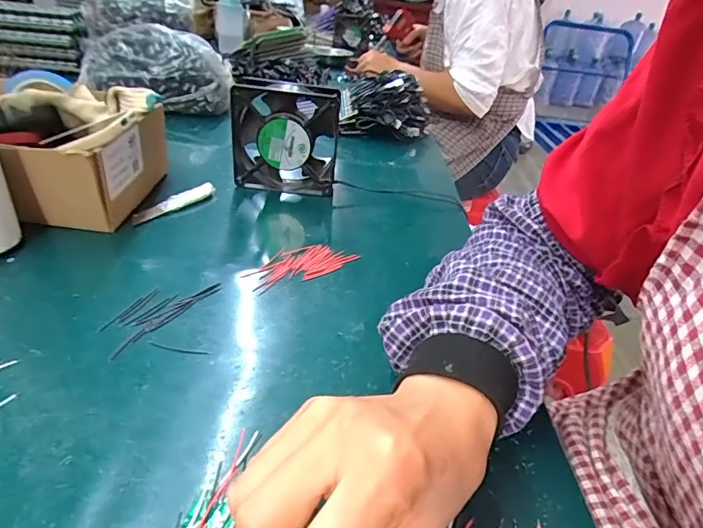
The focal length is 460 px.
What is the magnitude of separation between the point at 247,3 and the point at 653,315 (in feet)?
5.472

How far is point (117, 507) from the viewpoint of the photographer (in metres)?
0.233

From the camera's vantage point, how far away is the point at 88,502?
9.20 inches

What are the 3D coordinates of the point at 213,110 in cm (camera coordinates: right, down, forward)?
(-24.0, -26.7, 79.7)

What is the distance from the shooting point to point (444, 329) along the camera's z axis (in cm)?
27.2

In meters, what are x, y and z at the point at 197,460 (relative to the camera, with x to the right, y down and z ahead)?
(-0.086, 0.110, 0.256)

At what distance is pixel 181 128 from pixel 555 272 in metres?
0.667

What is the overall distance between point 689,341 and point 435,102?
98.3 cm

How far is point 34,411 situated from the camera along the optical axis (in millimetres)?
275

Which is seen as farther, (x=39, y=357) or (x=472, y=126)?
(x=472, y=126)

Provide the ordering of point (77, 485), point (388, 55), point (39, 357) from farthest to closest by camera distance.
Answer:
point (388, 55) > point (39, 357) > point (77, 485)

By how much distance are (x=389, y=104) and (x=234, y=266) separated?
0.444m

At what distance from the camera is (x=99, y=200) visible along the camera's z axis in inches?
17.53

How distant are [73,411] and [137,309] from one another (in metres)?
0.098

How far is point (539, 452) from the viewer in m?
0.281

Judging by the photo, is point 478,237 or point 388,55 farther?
point 388,55

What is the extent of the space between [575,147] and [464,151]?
0.825 meters

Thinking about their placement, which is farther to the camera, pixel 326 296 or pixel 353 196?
pixel 353 196

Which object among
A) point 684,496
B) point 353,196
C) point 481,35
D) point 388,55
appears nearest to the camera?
point 684,496

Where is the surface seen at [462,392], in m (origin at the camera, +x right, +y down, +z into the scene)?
(0.056, 0.064, 0.231)

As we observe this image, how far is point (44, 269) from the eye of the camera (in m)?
0.393

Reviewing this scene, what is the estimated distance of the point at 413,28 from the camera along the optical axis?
1.191 metres

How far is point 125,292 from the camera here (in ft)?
1.225
